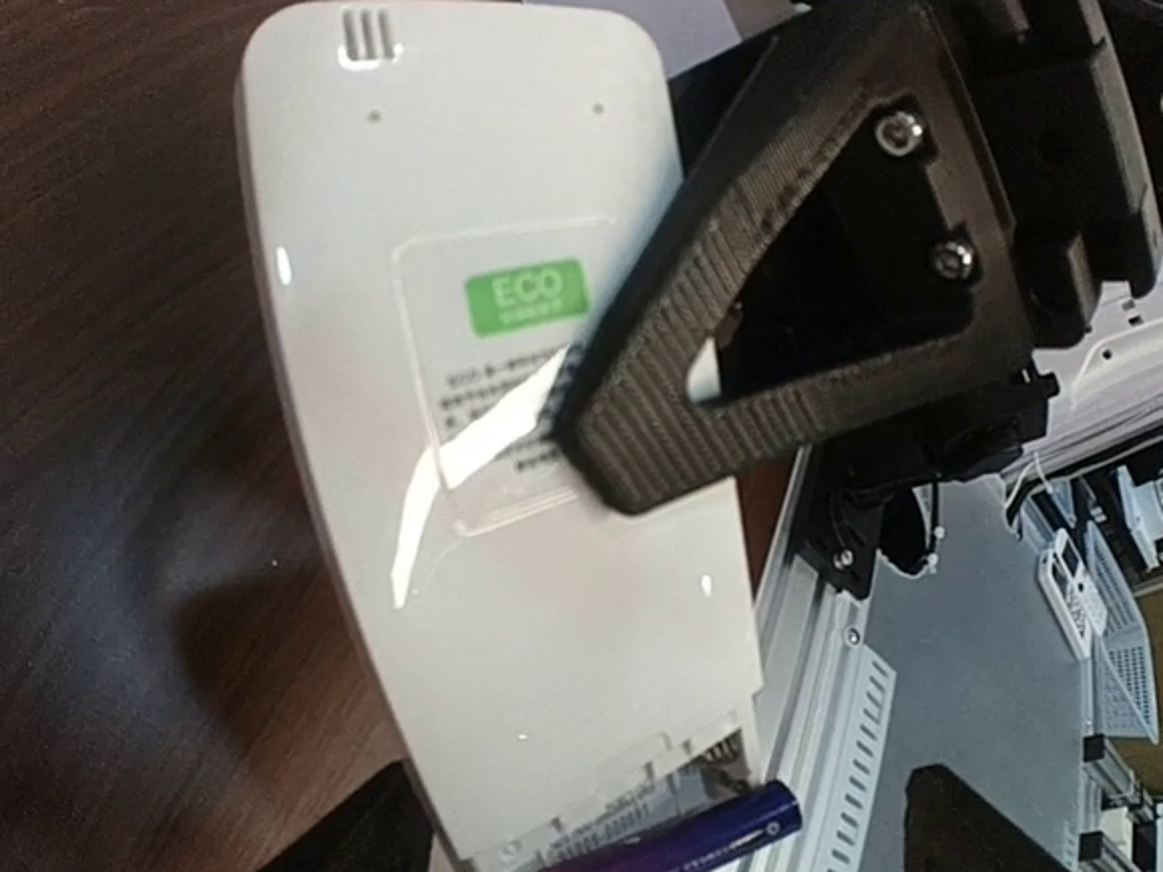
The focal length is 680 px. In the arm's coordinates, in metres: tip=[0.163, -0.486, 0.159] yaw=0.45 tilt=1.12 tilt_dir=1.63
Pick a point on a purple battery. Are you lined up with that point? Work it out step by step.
Purple battery: pixel (663, 856)
Going straight down, the gripper lands at: (666, 806)
Offset right in the picture ≈ 0.000 m
Offset up in the picture ≈ -0.008 m
Picture right, in the arm's axes = (cos(yaw), sin(yaw)) = (cos(0.45), sin(0.45)) = (0.900, 0.435)
Picture up, in the arm's axes = (-sin(yaw), cos(yaw)) = (-0.435, 0.900)
Move = offset right · picture right + offset up · picture up = 0.000 · (0.900, 0.435) + (-0.008) · (-0.435, 0.900) = (0.003, -0.007) m
New position = tip + move = (0.163, -0.486) + (0.003, -0.007) = (0.166, -0.493) m
Length of the move = √(0.003² + (-0.007)²) = 0.008 m
Lined up (within 0.02 m)? 0.008 < 0.02, so yes
